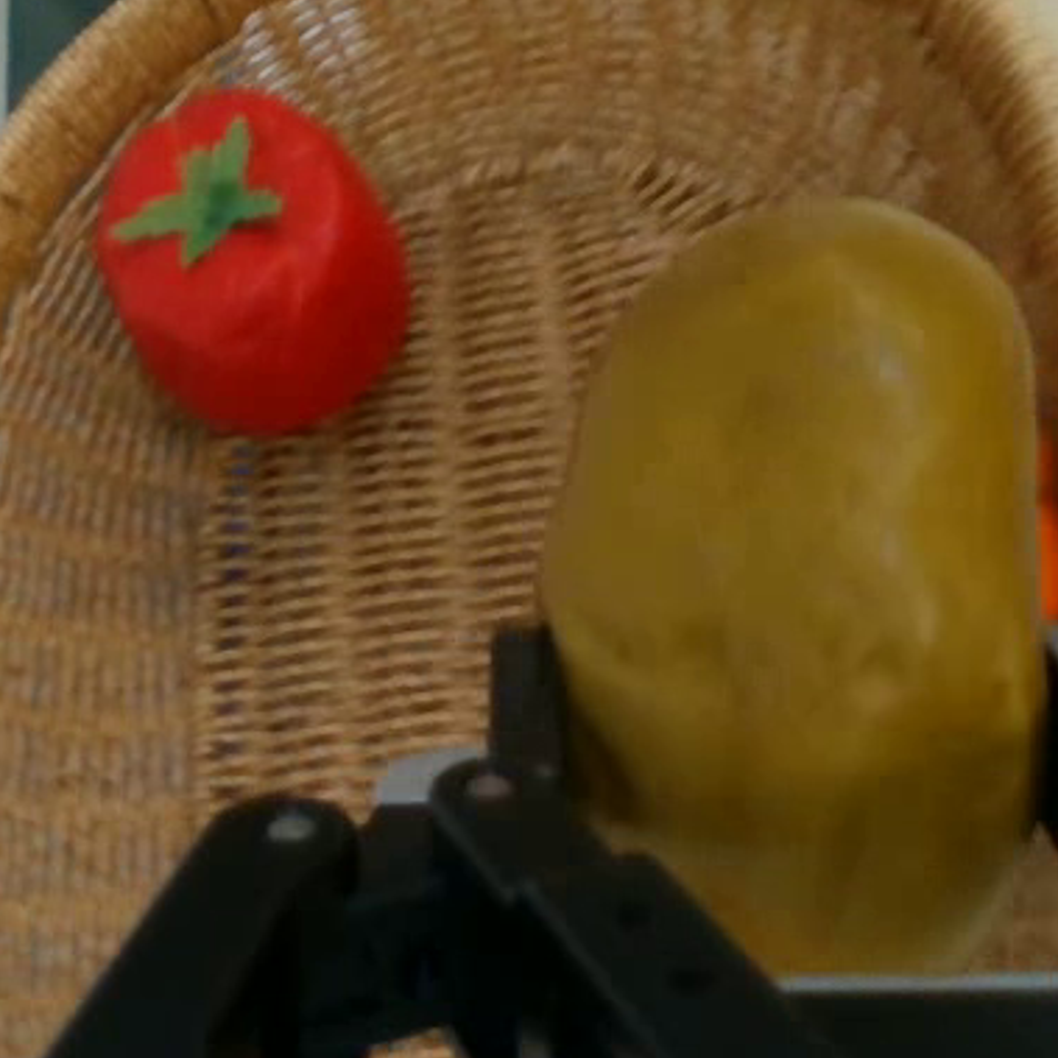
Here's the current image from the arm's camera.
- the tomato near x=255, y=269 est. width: 6.3 cm.
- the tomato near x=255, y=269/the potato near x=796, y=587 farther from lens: The tomato.
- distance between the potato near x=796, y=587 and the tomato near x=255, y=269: 22.6 cm.
